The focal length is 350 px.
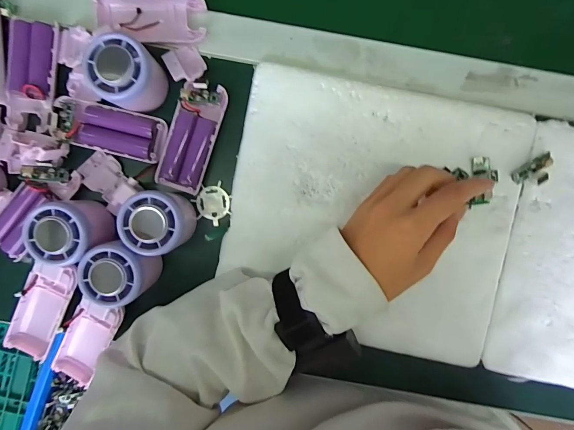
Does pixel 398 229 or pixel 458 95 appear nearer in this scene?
pixel 398 229

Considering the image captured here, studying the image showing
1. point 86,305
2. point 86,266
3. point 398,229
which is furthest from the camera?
point 86,305

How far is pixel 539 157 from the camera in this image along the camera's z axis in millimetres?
328

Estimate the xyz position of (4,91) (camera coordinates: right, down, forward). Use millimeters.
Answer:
(-268, -117, 330)

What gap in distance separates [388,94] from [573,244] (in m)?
0.230

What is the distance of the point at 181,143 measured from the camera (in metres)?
0.329

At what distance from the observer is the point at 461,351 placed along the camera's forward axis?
34.5 cm

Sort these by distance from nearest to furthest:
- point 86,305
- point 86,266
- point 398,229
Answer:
point 398,229 < point 86,266 < point 86,305

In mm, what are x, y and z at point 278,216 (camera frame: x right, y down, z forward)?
(-8, 2, 337)

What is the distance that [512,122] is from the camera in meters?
0.330

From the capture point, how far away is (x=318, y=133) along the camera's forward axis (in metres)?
0.336

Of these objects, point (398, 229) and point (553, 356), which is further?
point (553, 356)

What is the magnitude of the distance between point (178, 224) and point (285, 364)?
0.150 meters

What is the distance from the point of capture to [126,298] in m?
0.301

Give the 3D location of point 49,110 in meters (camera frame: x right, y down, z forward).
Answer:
(-0.221, -0.097, 0.326)

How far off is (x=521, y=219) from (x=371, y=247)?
0.178 m

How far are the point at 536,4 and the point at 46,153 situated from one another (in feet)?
2.073

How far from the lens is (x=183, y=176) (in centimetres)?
32.9

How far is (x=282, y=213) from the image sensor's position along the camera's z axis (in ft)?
1.107

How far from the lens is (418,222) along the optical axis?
0.259 m

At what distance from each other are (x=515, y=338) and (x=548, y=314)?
39 mm

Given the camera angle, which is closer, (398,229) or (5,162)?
(398,229)

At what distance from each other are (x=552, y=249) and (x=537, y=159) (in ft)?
0.291
